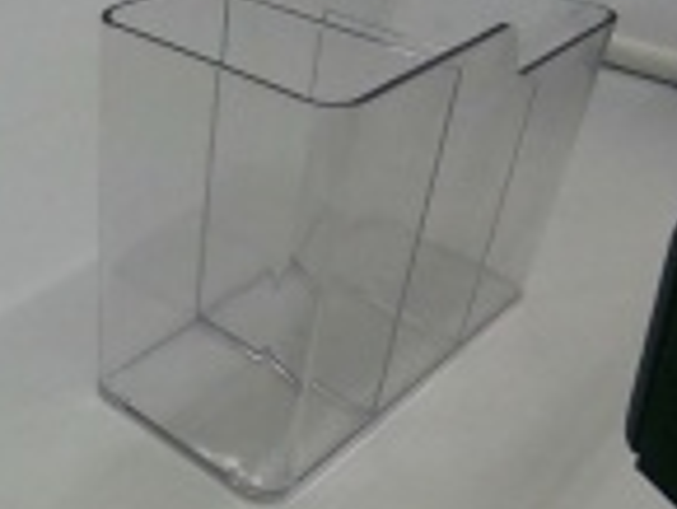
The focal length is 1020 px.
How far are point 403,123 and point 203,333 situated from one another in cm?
6.4

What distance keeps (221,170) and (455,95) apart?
1.92 inches

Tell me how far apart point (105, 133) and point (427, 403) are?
0.12m

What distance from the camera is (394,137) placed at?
201mm

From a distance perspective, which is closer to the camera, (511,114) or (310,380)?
(310,380)

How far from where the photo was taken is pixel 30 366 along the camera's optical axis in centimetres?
26.6

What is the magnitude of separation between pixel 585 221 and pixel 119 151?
7.80 inches

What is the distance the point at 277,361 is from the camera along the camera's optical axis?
219 mm

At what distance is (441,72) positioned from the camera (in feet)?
0.67

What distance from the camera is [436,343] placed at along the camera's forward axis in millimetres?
277

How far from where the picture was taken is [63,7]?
47.9 centimetres

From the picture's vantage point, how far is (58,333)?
0.28m

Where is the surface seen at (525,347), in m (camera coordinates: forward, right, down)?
(0.305, 0.050, 0.027)

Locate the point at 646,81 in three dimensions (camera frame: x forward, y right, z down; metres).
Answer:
(0.471, 0.123, -0.071)

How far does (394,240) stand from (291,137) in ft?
0.14

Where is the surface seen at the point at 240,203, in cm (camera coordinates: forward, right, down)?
(20.4, -2.0, -1.0)

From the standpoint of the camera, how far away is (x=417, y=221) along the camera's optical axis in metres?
0.23

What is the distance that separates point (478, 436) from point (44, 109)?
0.22 meters

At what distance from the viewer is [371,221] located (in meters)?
0.21
